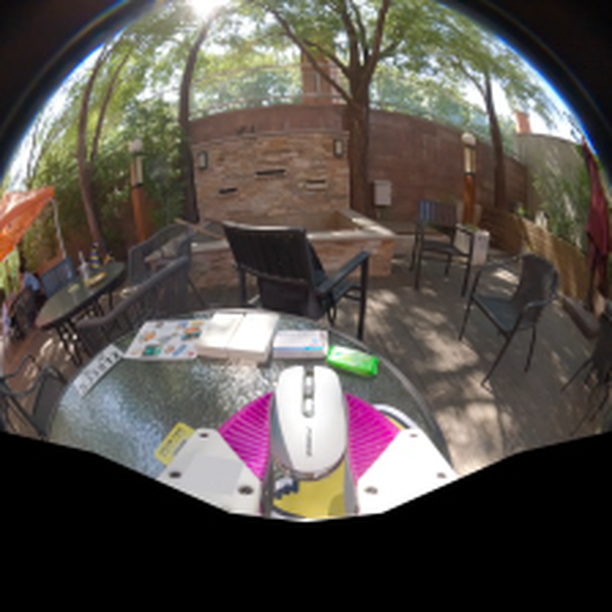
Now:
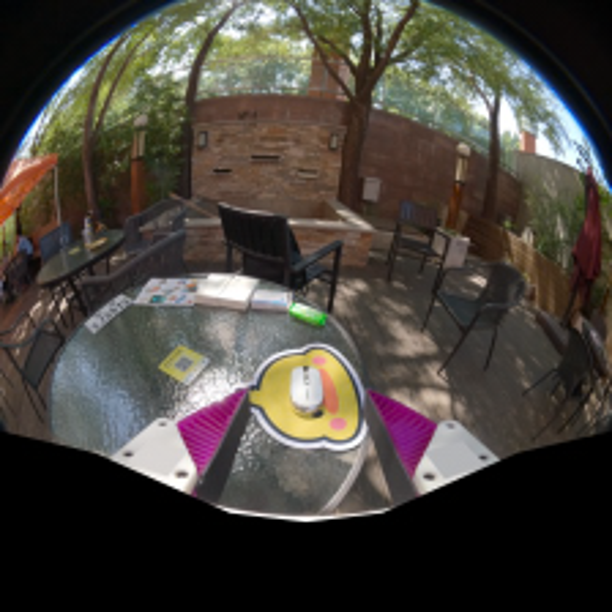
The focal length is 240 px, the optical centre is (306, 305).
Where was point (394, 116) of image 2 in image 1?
[393, 113]
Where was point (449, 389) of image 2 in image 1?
[494, 400]
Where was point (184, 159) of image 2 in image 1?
[186, 182]
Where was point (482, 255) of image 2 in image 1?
[501, 247]
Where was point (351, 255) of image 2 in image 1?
[373, 265]
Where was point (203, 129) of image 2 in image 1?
[202, 149]
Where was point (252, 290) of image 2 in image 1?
[273, 333]
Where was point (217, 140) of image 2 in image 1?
[218, 159]
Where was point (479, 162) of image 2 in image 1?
[483, 150]
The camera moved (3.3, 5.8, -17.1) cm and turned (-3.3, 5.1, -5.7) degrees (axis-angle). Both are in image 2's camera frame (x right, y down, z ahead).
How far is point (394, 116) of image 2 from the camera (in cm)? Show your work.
Same point in image 1: (393, 113)
Lens distortion: too large to triangulate
Depth by eye ≈ 325.7 cm
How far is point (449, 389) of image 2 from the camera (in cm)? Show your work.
Same point in image 1: (494, 400)
Lens distortion: too large to triangulate
Depth by eye ≈ 128.0 cm
